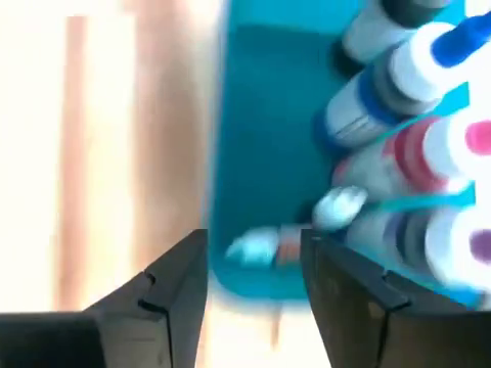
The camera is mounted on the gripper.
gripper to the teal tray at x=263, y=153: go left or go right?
Right
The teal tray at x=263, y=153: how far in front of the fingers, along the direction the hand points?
10.5cm
